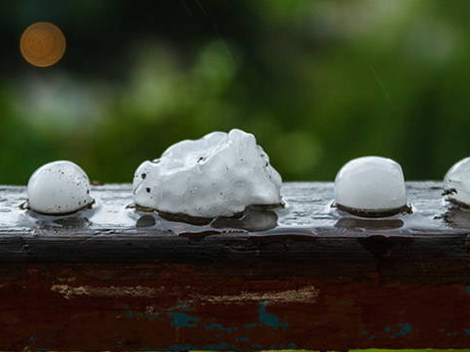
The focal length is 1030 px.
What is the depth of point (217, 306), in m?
0.350
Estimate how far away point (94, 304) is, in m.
0.350
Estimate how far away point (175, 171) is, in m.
0.377
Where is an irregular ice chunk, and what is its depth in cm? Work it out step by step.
Pixel: (207, 176)
Opposite edges: (133, 184), (274, 170)
Apparent span = √((274 − 133)² + (184 − 170)²) = 142 px
True span ≈ 5.2 cm
Depth = focal length × true span / apparent span = 1030 × 5.2 / 142 = 37.7 cm
